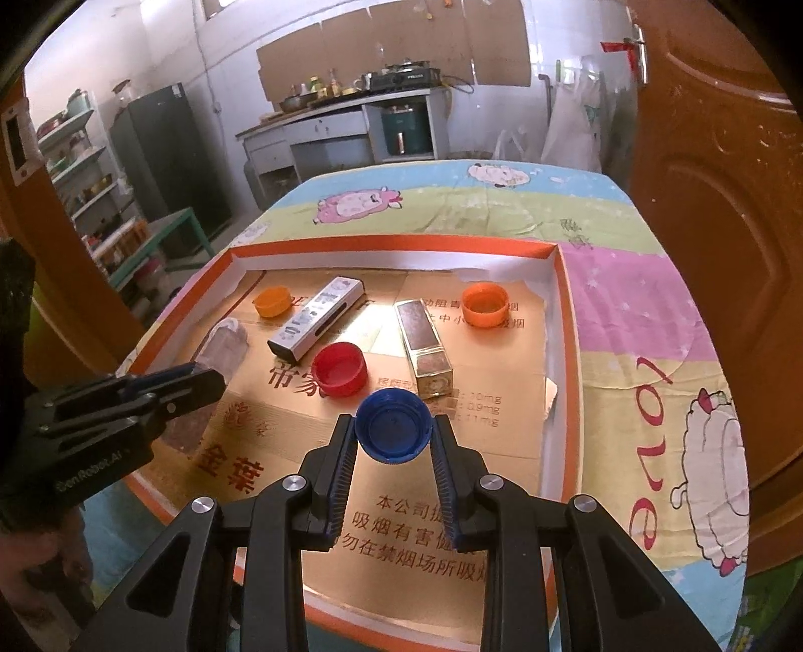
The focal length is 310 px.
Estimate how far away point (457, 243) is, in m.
0.208
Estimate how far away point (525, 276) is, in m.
0.201
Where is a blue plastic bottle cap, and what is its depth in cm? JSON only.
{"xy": [394, 426], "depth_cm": 12.3}
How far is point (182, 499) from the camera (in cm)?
13.8
